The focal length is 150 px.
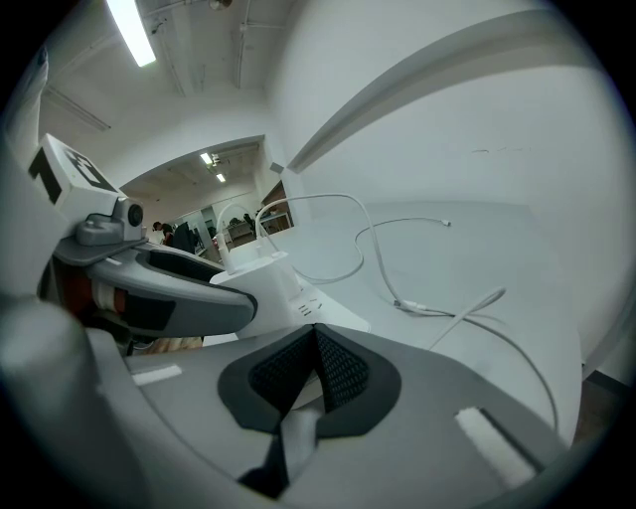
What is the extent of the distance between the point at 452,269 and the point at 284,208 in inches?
159.71

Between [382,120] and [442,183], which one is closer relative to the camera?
[442,183]

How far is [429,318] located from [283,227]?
15.648ft

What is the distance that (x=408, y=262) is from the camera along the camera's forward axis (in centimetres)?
23.1

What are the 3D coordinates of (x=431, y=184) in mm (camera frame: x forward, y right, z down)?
(686, 639, -386)

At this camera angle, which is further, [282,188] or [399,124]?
[282,188]

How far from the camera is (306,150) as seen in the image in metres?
1.65

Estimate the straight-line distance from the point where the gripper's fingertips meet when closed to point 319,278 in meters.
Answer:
0.16

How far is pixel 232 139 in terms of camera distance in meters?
1.83

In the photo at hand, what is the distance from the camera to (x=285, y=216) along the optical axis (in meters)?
4.02

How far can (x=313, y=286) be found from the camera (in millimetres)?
245

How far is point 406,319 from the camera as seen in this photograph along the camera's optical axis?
136 mm

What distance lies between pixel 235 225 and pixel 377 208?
584.4 centimetres

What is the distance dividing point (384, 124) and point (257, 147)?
4.43m

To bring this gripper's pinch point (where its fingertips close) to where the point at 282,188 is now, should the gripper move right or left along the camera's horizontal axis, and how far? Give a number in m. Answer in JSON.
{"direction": "left", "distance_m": 0.891}

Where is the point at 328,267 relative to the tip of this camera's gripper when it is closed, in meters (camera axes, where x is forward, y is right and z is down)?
(0.193, 0.026, -0.022)

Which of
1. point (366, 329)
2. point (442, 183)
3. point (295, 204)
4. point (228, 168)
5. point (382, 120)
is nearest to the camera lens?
point (366, 329)

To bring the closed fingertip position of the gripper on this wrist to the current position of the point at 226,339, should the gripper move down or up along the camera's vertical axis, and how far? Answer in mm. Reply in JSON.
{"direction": "down", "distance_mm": 61}

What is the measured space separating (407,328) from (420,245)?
0.21 meters

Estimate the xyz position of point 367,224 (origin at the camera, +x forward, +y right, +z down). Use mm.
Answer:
(540, 180, -106)

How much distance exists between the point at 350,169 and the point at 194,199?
6.17 metres

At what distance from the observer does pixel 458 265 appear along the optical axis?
0.18 m

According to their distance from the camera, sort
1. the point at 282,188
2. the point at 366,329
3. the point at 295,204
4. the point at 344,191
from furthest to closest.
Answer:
1. the point at 282,188
2. the point at 295,204
3. the point at 344,191
4. the point at 366,329

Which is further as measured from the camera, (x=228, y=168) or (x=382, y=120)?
(x=228, y=168)

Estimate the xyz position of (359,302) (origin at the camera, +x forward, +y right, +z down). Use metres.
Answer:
(0.184, 0.052, 0.065)

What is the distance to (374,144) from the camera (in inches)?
35.94

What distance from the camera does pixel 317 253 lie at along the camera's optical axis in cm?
39.7
